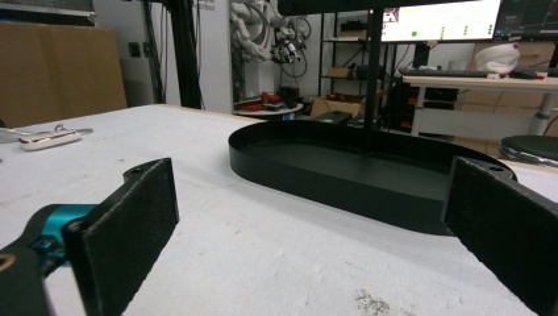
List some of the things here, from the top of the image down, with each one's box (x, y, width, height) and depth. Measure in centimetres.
computer monitor: [382, 0, 118, 42], 139.5 cm
black metal shelf: [317, 13, 53, 82], 309.3 cm
cardboard box: [0, 22, 126, 106], 164.9 cm
cardboard box: [337, 30, 30, 11], 288.1 cm
cardboard box: [328, 67, 23, 11], 319.2 cm
white desk: [403, 76, 155, 64], 169.2 cm
cardboard box: [311, 90, 76, 28], 271.2 cm
white desk: [234, 104, 69, 16], 314.1 cm
white desk: [0, 105, 532, 211], 20.5 cm
black oval tray: [229, 121, 280, 115], 30.2 cm
white handheld device: [18, 129, 64, 22], 40.0 cm
black stool: [500, 136, 58, 31], 96.9 cm

